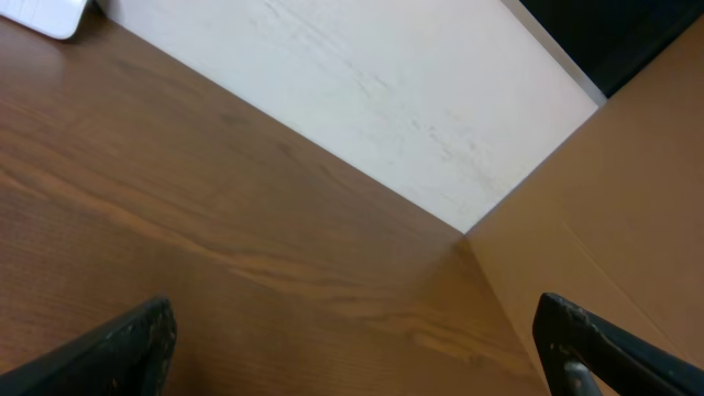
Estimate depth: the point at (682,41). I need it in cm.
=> 57 cm
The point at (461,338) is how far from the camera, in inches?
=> 18 in
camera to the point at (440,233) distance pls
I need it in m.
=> 0.67 m
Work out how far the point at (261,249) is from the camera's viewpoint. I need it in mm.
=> 344 mm
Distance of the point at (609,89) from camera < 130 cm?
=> yes
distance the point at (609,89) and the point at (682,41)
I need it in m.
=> 0.11 m
